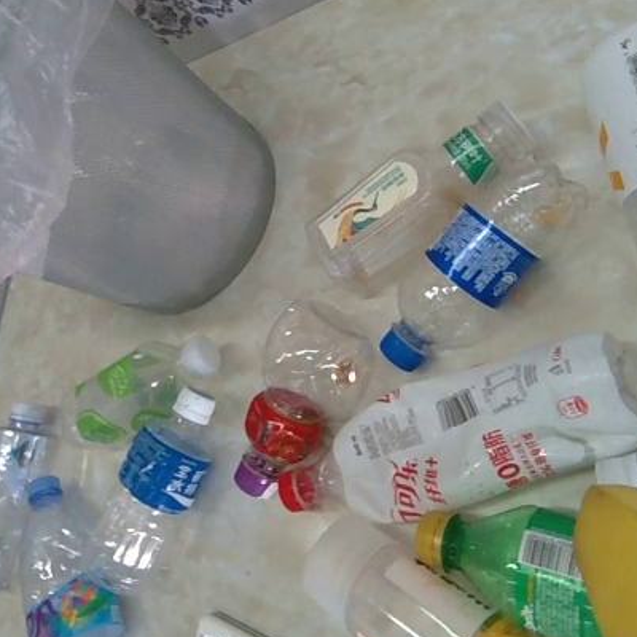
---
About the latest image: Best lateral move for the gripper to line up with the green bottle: right.
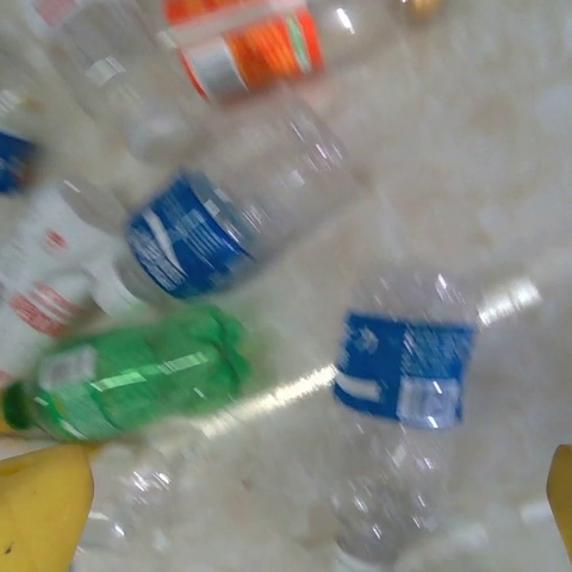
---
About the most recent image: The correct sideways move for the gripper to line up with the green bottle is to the left.
